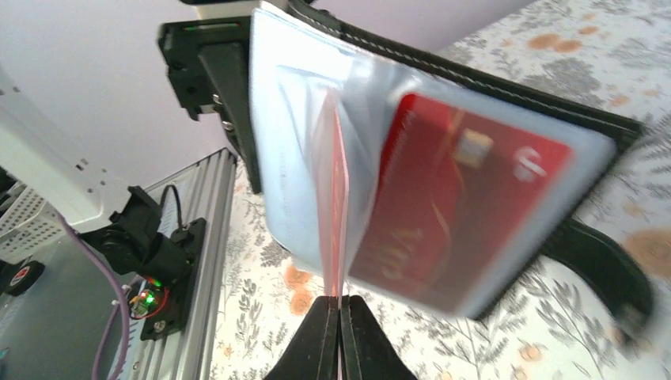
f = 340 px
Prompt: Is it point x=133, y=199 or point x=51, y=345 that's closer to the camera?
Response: Point x=133, y=199.

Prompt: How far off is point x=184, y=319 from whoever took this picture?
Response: 44.3 centimetres.

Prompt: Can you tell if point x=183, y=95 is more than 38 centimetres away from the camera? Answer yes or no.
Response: No.

